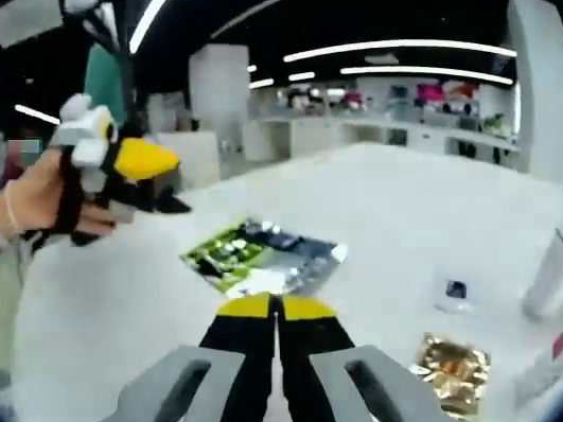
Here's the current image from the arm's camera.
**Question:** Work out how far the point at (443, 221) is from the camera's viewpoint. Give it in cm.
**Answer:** Roughly 27.0 centimetres from the viewpoint.

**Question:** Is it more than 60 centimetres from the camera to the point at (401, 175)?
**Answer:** no

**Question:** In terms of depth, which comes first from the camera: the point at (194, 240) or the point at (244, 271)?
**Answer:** That would be the point at (244, 271).

